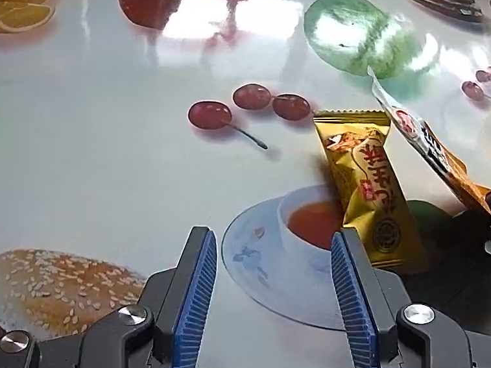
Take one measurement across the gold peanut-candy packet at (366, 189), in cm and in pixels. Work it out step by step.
True size: about 2.6 cm
Edge pixels: (339, 196), (398, 181)
Size in pixels = sqrt((398 - 339)^2 + (196 - 181)^2) = 61 px
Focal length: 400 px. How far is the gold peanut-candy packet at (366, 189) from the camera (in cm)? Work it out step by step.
Distance = focal length * true size / size in pixels = 400 * 2.6 / 61 = 17.0 cm
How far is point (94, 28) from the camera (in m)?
0.212
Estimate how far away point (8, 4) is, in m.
0.214
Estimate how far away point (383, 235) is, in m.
0.153
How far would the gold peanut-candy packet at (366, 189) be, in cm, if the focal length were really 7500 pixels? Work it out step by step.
Distance = focal length * true size / size in pixels = 7500 * 2.6 / 61 = 319.7 cm
